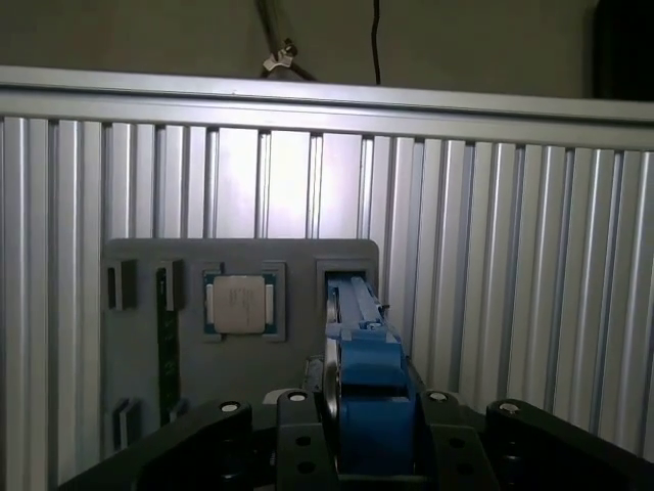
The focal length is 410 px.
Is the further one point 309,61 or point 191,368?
point 309,61

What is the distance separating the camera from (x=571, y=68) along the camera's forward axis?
107.3 cm

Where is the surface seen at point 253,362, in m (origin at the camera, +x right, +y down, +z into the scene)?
(-0.056, 0.085, 0.306)

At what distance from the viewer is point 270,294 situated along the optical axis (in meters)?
0.290

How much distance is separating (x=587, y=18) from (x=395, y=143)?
113.7 centimetres

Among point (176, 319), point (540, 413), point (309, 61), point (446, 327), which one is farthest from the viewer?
point (309, 61)

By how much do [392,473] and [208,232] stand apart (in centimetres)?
23.3

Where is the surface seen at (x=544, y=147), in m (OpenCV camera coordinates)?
(0.169, -0.080, 0.314)

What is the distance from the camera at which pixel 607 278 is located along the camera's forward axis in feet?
1.059

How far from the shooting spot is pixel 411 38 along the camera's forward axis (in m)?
1.055

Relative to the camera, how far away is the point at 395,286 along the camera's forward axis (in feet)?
1.034

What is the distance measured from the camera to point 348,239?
0.308 metres

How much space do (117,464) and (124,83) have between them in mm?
288

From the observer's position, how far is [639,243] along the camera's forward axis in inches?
12.61

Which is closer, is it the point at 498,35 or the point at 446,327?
the point at 446,327

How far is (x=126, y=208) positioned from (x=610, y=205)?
378 mm

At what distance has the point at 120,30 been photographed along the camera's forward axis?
3.373 feet
